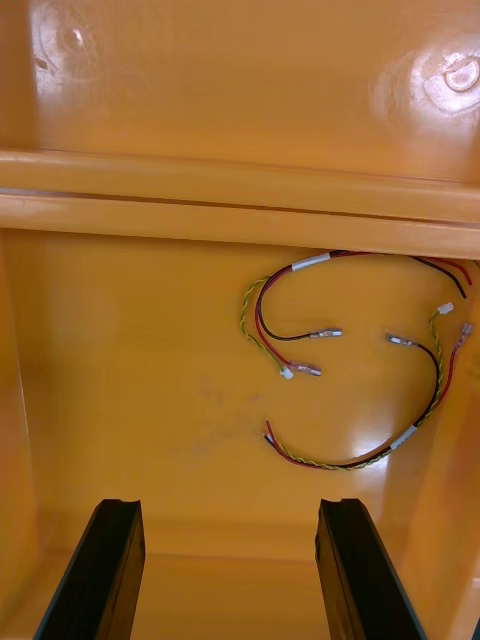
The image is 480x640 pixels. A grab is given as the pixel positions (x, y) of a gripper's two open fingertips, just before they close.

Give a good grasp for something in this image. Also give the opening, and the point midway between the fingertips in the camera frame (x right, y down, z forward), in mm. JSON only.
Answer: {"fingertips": [[238, 306], [282, 305]], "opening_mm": 28, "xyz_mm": [18, -9, 251]}

